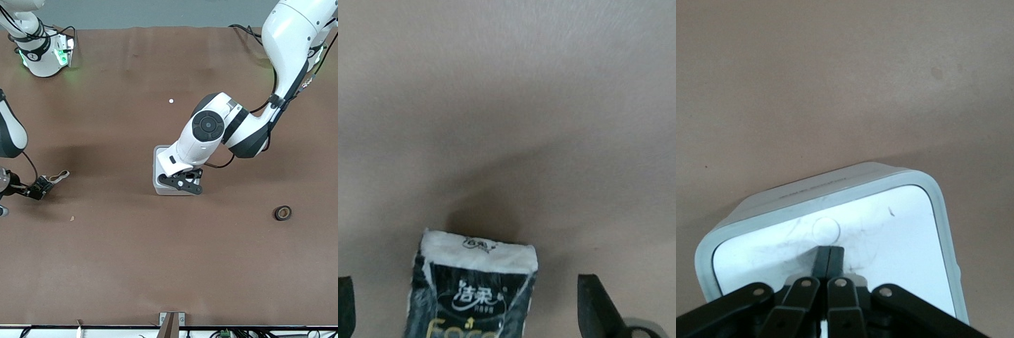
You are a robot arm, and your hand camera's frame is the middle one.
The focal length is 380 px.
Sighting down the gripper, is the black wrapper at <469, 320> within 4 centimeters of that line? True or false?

True.

